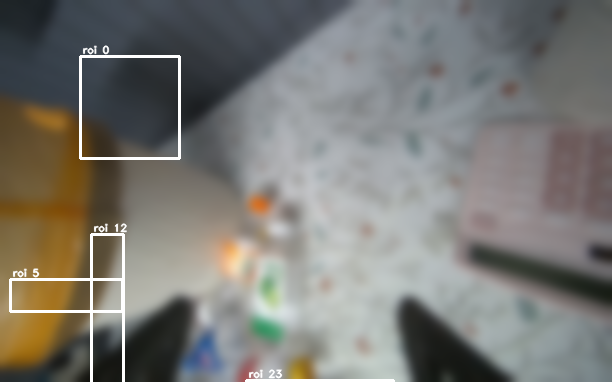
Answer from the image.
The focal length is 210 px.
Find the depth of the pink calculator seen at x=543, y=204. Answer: About 7.1 inches.
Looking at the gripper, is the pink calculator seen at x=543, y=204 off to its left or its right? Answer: Right.
